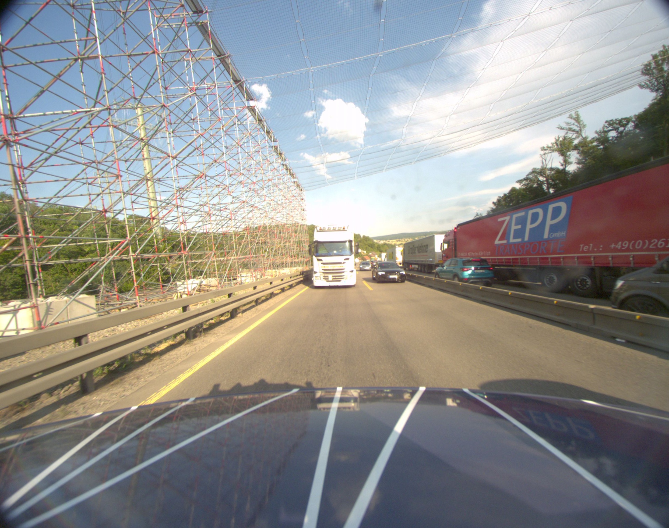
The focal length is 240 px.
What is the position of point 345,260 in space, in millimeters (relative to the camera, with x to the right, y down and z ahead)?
(653, -229, 15025)

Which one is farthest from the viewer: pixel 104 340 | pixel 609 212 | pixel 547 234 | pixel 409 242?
pixel 409 242

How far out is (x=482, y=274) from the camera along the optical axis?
37.2 ft

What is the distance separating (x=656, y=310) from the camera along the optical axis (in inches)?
170

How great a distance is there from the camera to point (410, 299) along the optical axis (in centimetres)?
996

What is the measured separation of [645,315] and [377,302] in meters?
6.59

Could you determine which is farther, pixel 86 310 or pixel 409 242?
pixel 409 242

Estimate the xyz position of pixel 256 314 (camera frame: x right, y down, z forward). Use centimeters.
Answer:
(-258, 165, 813)

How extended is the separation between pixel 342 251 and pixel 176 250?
1321 centimetres

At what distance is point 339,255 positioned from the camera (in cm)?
1374

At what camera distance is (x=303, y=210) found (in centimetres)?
4892

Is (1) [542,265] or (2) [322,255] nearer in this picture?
(1) [542,265]

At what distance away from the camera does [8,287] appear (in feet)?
115

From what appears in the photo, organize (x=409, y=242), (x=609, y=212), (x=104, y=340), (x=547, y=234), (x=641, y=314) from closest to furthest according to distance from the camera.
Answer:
1. (x=104, y=340)
2. (x=641, y=314)
3. (x=609, y=212)
4. (x=547, y=234)
5. (x=409, y=242)

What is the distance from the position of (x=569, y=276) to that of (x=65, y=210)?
18895 millimetres

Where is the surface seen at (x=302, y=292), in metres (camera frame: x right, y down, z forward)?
(-1.73, 1.58, 13.26)

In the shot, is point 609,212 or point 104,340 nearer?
point 104,340

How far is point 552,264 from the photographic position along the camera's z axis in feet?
31.6

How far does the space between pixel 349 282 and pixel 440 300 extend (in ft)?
19.9

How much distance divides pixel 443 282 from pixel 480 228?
5.62m

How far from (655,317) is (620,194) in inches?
200

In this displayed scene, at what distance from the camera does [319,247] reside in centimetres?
1556

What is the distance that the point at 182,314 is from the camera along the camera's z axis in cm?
484
